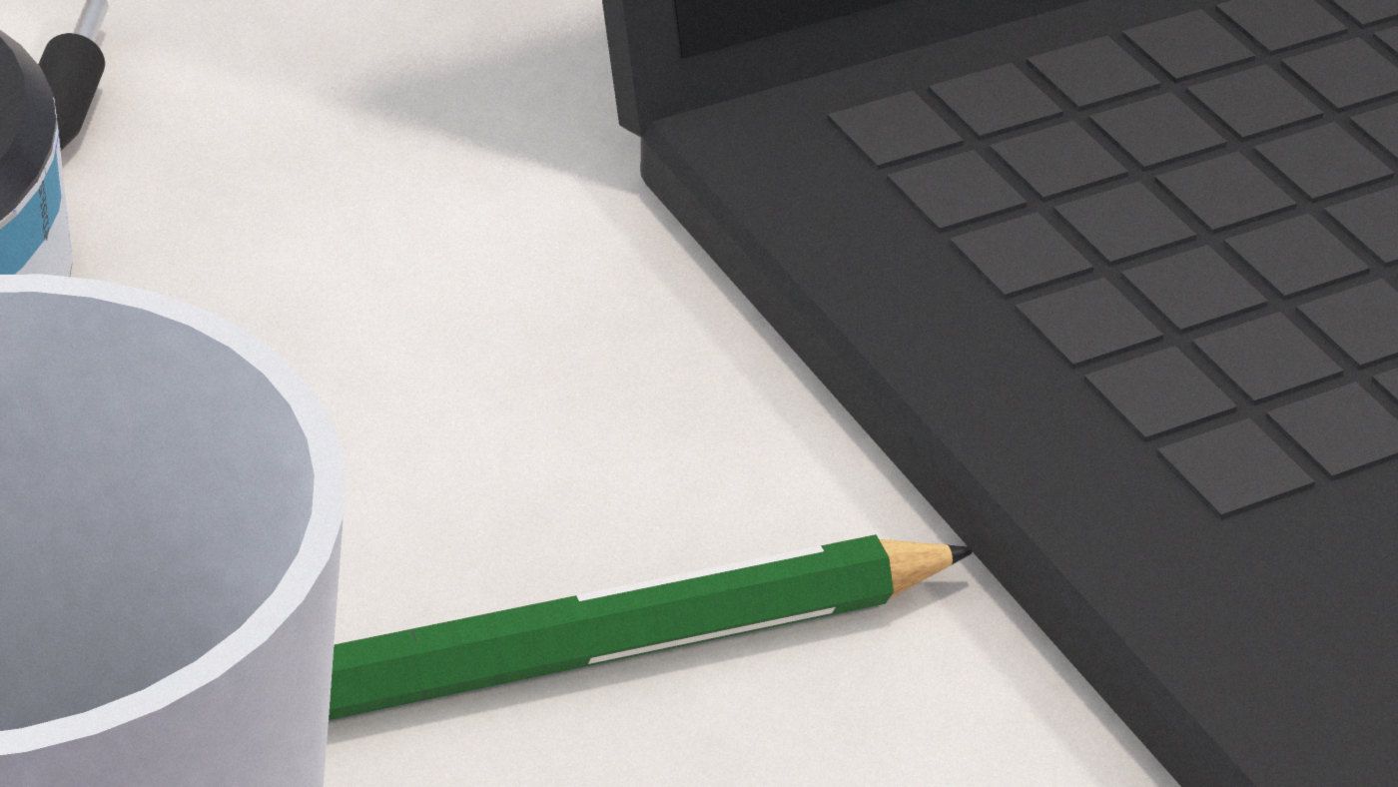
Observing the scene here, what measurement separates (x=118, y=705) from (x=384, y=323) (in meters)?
0.231

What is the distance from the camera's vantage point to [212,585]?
14.29 inches

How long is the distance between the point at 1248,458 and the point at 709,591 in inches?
3.20

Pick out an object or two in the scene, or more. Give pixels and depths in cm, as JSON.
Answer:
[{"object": "plug", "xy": [75, 69], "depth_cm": 56.7}]

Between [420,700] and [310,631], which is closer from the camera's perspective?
[310,631]

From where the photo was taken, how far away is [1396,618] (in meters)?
0.465

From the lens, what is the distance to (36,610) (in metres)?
0.373

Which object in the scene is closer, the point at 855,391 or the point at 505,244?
the point at 855,391

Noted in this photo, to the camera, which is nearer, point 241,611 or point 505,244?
point 241,611

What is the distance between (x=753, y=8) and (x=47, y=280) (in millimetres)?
224

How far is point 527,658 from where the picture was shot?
0.464 meters

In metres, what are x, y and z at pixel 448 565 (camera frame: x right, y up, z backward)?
(-0.035, -0.024, -0.487)

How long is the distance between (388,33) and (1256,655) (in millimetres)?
211

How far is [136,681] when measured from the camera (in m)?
0.376

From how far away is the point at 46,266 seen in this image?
0.516 meters

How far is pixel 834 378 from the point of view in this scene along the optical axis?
1.688ft

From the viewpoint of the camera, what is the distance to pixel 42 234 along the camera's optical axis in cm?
51.2

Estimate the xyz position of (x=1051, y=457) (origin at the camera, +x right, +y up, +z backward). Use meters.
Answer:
(0.050, -0.009, -0.490)
